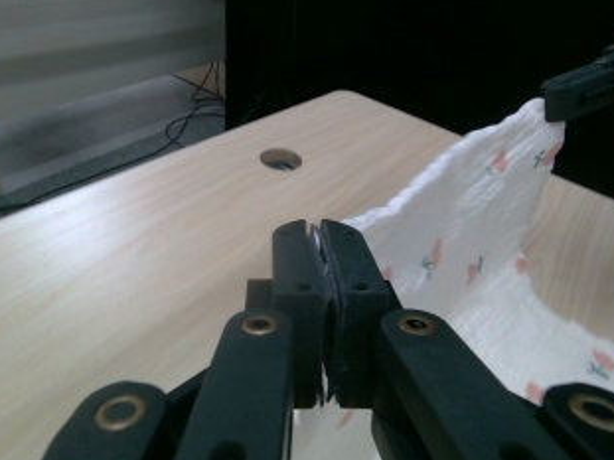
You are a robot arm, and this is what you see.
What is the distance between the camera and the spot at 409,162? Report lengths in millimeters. 532 millimeters.
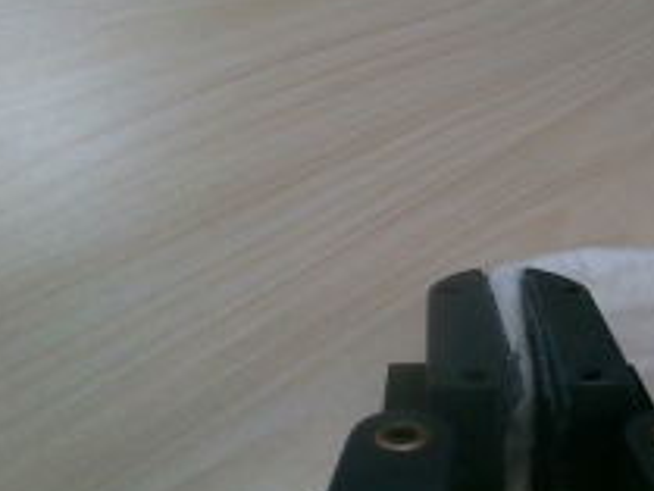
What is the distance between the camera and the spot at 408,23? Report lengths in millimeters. 290 millimeters.
